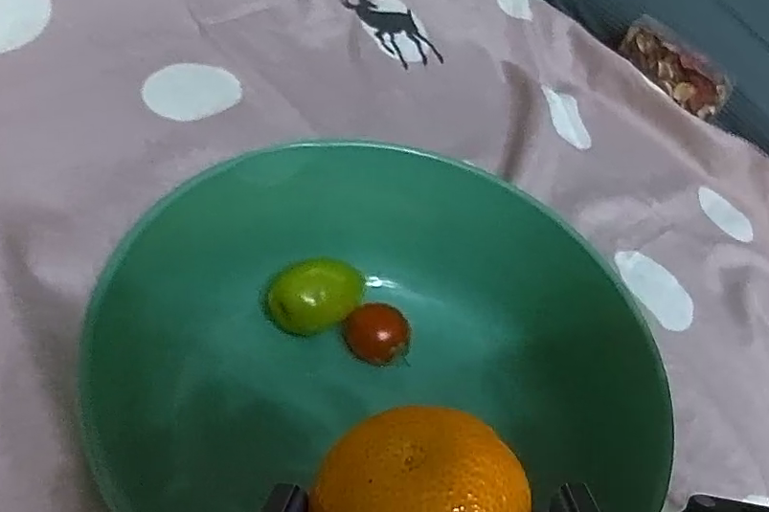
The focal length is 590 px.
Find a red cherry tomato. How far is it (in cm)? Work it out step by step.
Position in the image: (377, 332)
Edges: (359, 307), (394, 360)
Apparent span = √((394 - 359)² + (360 - 307)²) = 64 px
Real span ≈ 2.8 cm
Depth = focal length · real span / apparent span = 590 · 2.8 / 64 = 25.8 cm
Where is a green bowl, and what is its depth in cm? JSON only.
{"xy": [133, 350], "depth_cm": 19.3}
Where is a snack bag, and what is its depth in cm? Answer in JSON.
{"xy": [675, 70], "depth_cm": 51.9}
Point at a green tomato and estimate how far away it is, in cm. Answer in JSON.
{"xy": [312, 293], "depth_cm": 25.4}
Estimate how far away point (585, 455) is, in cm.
24.2
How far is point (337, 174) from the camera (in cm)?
24.7
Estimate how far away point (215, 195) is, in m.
0.216
